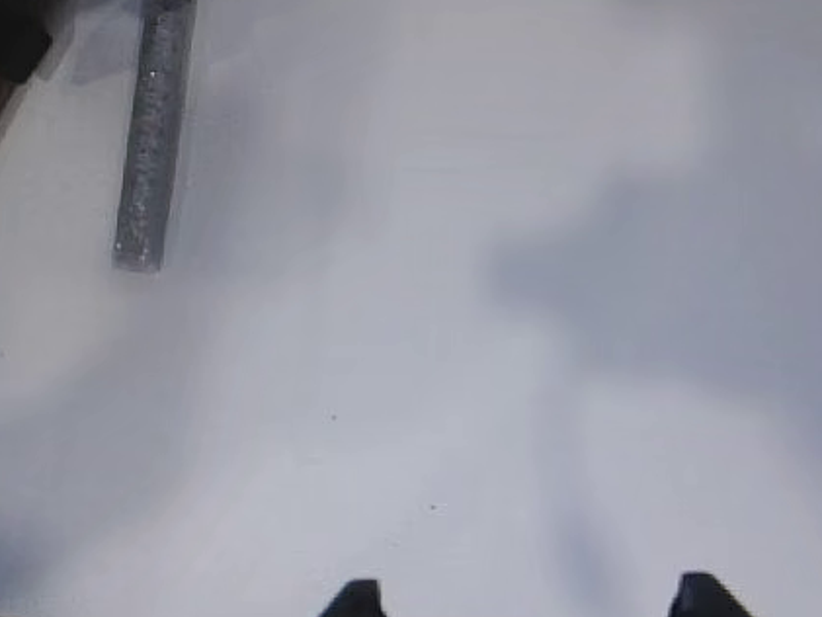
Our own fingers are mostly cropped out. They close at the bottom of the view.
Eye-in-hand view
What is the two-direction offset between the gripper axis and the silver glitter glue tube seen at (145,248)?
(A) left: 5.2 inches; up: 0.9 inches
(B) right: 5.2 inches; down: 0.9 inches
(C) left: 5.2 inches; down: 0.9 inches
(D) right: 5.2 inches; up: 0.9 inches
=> (C)
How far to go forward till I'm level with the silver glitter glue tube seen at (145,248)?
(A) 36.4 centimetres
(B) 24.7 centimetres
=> (B)
